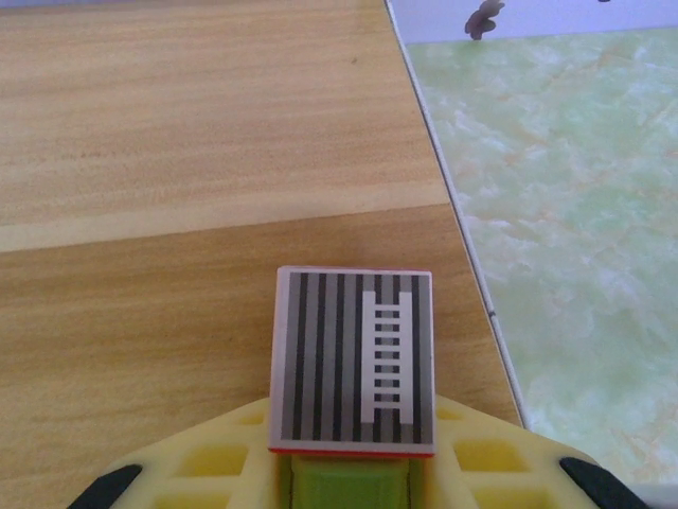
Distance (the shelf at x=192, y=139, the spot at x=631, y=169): 36.8cm.
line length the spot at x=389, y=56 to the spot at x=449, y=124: 22.0cm.
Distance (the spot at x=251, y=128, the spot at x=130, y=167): 4.2cm.
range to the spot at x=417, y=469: 7.2cm.
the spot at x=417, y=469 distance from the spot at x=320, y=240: 7.0cm.
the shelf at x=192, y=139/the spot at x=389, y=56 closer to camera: The shelf at x=192, y=139.
